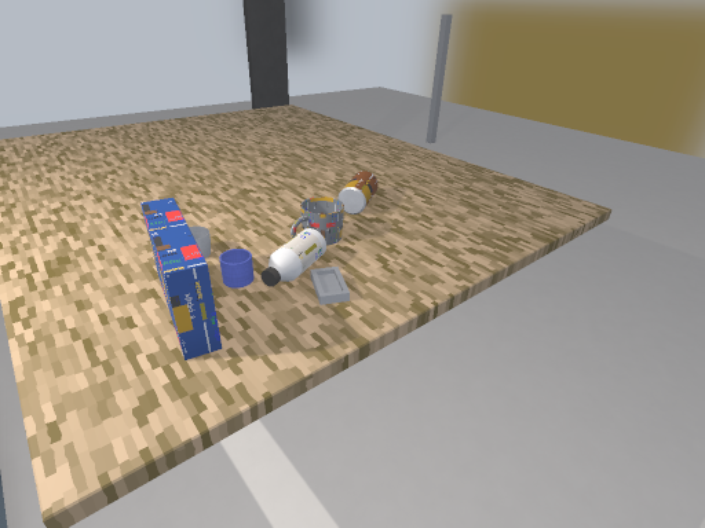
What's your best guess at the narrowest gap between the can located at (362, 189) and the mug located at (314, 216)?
7.8 centimetres
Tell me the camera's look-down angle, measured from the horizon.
31°
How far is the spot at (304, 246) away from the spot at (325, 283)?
7.5 centimetres
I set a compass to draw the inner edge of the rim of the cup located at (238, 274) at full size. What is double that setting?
4.7 centimetres
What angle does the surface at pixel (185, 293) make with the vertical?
0°
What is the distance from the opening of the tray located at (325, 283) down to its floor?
0.8 centimetres
